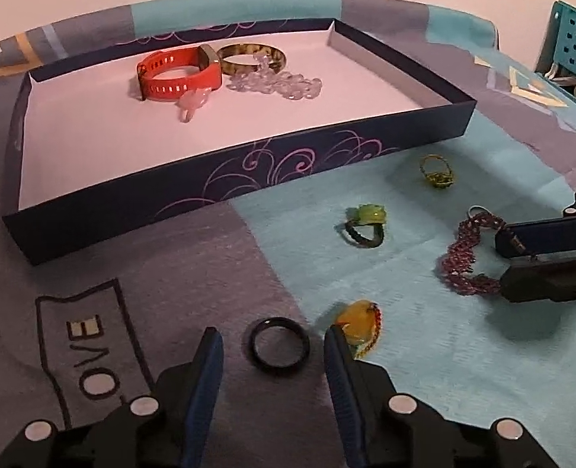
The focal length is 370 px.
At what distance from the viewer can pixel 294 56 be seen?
314 millimetres

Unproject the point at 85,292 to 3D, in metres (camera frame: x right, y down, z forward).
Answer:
(-0.084, 0.024, 0.134)

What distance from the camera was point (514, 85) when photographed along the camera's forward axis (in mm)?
375

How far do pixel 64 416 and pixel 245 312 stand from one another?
81 millimetres

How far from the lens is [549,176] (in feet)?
0.782

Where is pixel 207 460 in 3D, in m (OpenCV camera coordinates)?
(-0.026, 0.073, 0.099)

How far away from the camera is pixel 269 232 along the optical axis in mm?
167

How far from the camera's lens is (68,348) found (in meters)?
0.116

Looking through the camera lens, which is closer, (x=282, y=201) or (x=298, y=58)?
(x=282, y=201)

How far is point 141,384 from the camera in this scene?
113 mm

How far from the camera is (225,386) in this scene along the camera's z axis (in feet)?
0.386

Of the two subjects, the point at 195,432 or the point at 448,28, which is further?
the point at 448,28

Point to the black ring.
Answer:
[279, 345]

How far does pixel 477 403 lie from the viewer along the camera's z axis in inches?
4.69

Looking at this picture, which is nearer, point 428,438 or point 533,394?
point 428,438

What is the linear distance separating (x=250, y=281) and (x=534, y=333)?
0.455ft

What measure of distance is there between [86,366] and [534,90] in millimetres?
547

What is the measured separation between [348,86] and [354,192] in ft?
0.443
